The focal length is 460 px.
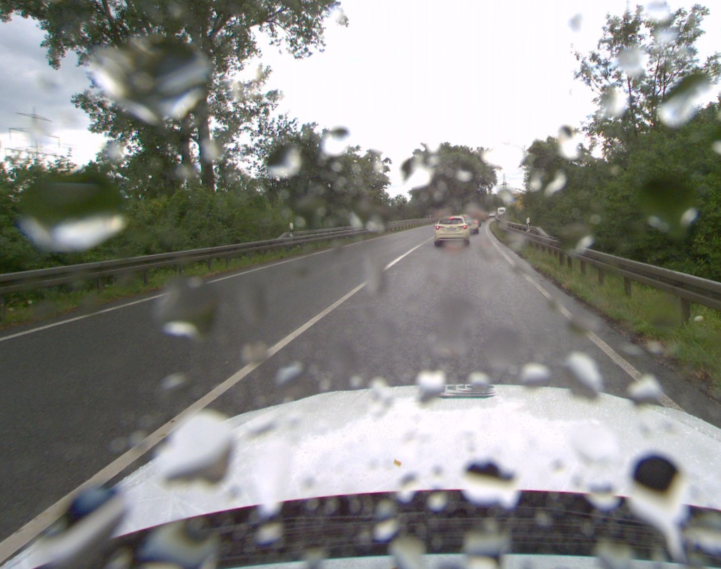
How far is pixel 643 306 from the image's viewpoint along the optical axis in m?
5.87

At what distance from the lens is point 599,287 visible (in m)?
7.61

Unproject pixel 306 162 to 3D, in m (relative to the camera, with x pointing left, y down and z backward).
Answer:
(3.69, -8.65, -33.16)

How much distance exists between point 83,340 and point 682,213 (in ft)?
35.0

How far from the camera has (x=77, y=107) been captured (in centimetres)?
3028

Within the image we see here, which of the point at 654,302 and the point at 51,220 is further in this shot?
the point at 51,220

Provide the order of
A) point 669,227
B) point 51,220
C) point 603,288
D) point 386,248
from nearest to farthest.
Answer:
point 603,288 < point 669,227 < point 51,220 < point 386,248

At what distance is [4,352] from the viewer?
21.1 ft

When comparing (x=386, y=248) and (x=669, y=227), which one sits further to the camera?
(x=386, y=248)

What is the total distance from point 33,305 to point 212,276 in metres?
3.77

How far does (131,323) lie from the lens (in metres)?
7.66

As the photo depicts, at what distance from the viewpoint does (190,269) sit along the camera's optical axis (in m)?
14.8

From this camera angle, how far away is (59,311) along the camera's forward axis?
29.2 ft

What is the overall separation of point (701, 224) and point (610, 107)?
13352 millimetres

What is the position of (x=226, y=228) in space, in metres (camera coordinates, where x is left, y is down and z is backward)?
(4.77, -2.14, -18.20)

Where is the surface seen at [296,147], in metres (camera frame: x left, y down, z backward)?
(4.63, -10.25, -34.97)

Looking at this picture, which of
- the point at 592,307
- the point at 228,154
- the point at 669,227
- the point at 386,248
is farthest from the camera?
the point at 228,154

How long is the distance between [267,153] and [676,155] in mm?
31920

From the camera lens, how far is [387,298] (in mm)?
8635

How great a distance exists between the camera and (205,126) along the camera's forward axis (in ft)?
95.7

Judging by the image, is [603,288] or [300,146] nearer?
[603,288]

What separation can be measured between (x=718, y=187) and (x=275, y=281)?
31.3ft

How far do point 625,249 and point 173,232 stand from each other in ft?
44.6
